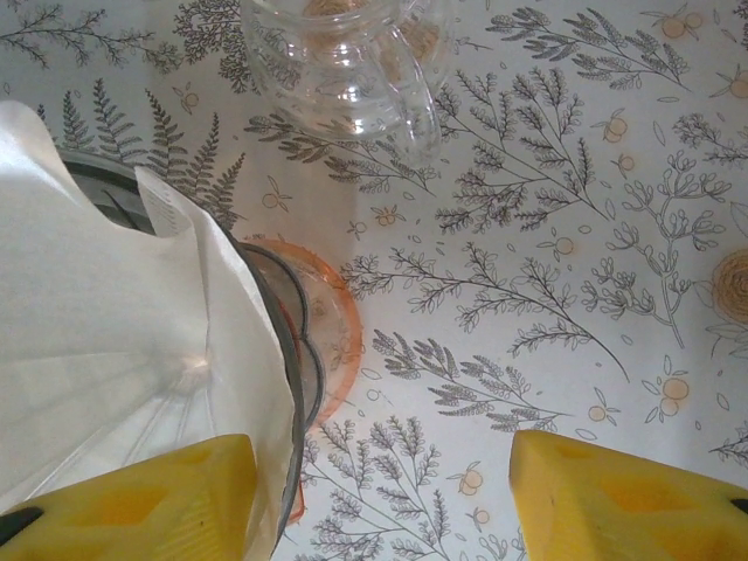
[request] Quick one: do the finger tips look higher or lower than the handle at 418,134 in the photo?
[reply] lower
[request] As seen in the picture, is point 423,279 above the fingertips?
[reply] yes
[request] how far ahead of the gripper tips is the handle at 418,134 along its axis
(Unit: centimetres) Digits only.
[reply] 19
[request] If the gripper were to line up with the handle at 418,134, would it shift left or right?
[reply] right
